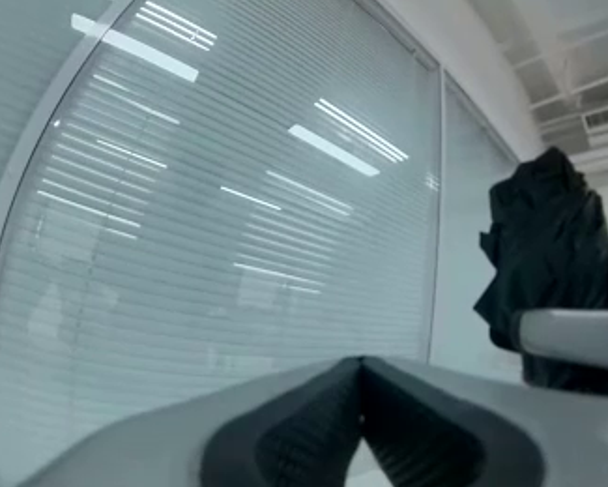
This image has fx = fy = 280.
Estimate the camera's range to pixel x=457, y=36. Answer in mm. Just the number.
1504
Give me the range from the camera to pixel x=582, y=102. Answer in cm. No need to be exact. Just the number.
212
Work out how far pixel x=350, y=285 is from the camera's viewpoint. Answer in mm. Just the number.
862
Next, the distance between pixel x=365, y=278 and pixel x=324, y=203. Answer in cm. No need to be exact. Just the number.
28
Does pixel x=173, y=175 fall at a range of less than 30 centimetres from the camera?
No
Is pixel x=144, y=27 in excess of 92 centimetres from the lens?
No
